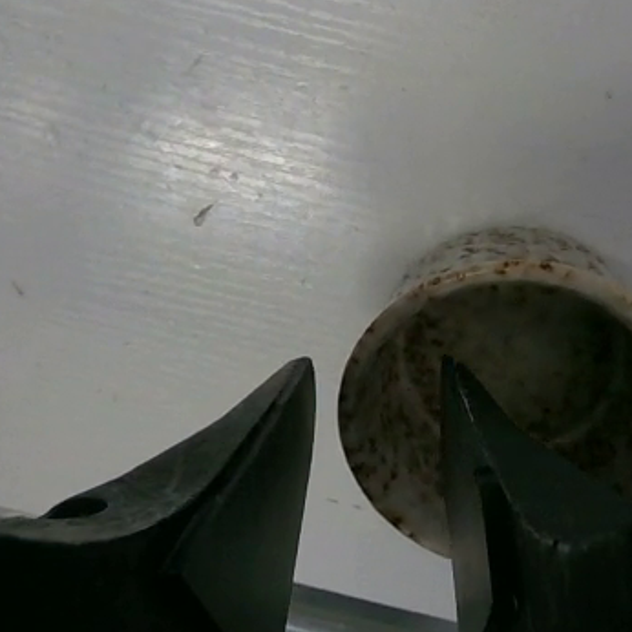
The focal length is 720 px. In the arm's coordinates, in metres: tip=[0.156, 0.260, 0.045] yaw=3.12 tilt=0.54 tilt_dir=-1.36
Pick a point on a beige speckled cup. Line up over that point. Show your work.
Beige speckled cup: pixel (525, 305)
Where the gripper would land: (374, 380)
Error right in the picture ~ 0.031 m
Error up in the picture ~ 0.006 m
Picture right, in the arm's axes = (cos(yaw), sin(yaw)) = (cos(3.12), sin(3.12)) = (-1.000, 0.022)
Picture up, in the arm's axes = (-sin(yaw), cos(yaw)) = (-0.022, -1.000)
Move = error right * picture right + error up * picture up = 0.031 * (-1.000, 0.022) + 0.006 * (-0.022, -1.000) = (-0.031, -0.005) m
Target = tip + move = (0.156, 0.260) + (-0.031, -0.005) = (0.125, 0.255) m
Distance to move = sqrt((-0.031)**2 + (-0.005)**2) = 0.031 m
Lined up to begin with (within 0.02 m)? 0.031 >= 0.02, so no
